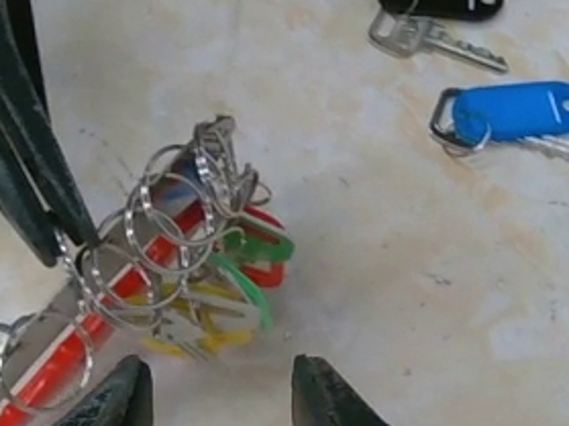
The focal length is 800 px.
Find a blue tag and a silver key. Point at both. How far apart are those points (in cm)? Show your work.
Blue tag: at (498, 113), depth: about 28.2 cm
Silver key: at (398, 35), depth: about 30.1 cm
Difference across the image: about 4.6 cm
Depth difference = 30.1 - 28.2 = 1.9 cm
Total distance = sqrt(difference across the image^2 + depth difference^2) = sqrt(4.6^2 + 1.9^2) = 5.0 cm
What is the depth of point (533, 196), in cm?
27.6
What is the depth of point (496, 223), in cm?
27.3
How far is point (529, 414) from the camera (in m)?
0.25
